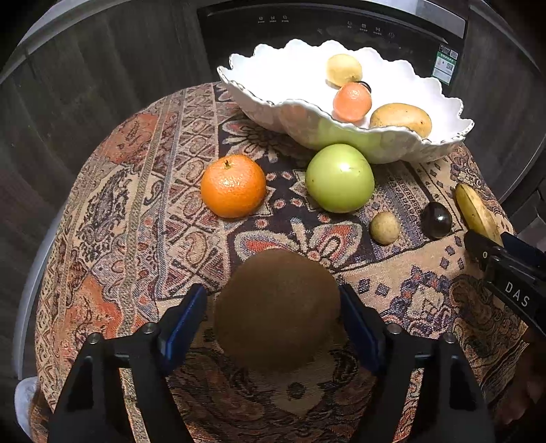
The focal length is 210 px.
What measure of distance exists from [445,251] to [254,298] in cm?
15.6

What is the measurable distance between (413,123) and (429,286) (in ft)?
0.506

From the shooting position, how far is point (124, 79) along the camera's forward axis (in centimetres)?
27.6

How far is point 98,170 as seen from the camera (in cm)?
21.1

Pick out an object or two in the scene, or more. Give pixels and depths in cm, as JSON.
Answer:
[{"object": "pale fruit", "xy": [343, 70], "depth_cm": 20.7}, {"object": "dark plum", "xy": [437, 219], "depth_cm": 12.2}, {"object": "green apple", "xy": [339, 178], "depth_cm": 12.2}, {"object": "white scalloped bowl", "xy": [392, 146], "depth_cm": 11.1}, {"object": "mango", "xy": [400, 117], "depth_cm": 15.5}, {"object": "small tan longan", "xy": [384, 227], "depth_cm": 12.5}]

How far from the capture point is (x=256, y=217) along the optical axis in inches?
6.05

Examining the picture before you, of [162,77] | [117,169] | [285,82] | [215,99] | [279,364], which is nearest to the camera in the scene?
[279,364]

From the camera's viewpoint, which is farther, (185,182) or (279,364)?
(185,182)

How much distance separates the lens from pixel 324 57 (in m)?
0.235

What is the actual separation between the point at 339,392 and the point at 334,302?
0.209 feet

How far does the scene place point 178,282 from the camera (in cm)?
13.2

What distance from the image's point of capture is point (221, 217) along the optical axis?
15.6 centimetres

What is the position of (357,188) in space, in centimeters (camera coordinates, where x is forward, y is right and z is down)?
(12.3, 5.5, -2.7)

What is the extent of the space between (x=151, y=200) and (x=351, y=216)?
17.4cm

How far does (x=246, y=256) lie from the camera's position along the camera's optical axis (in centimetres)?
13.9

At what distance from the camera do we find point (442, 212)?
121 millimetres

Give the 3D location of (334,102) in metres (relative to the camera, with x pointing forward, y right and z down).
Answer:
(0.181, 0.067, -0.136)

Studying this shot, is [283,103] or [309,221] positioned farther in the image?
[309,221]
